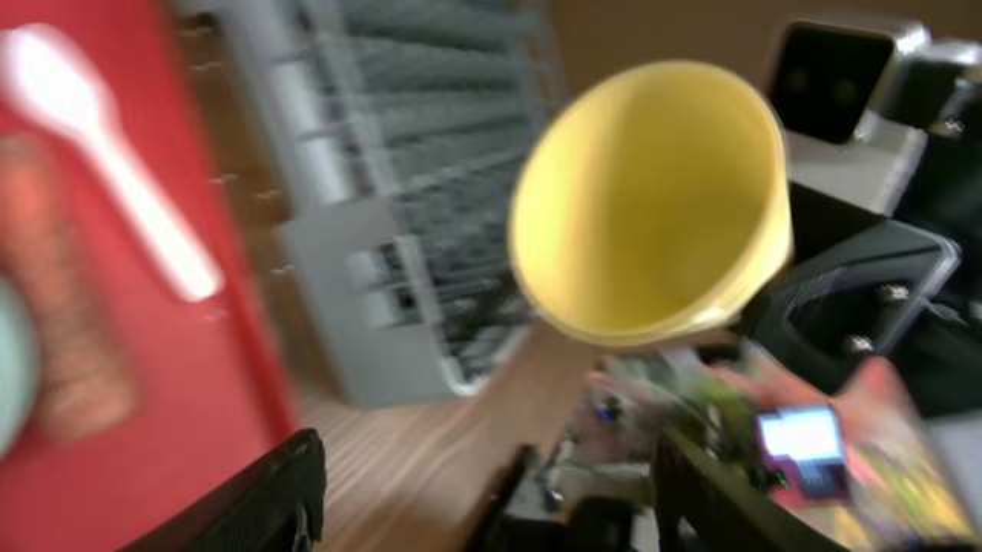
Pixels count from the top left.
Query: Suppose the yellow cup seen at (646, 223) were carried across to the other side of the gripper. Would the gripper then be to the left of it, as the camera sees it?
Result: no
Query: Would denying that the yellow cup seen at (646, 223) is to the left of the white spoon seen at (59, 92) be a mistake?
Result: no
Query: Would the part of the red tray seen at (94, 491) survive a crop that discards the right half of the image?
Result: yes
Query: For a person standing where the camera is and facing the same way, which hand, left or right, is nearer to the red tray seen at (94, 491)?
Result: left
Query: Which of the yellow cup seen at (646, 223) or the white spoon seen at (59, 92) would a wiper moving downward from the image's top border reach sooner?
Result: the white spoon
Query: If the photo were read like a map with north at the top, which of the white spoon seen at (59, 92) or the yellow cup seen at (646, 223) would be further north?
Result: the white spoon
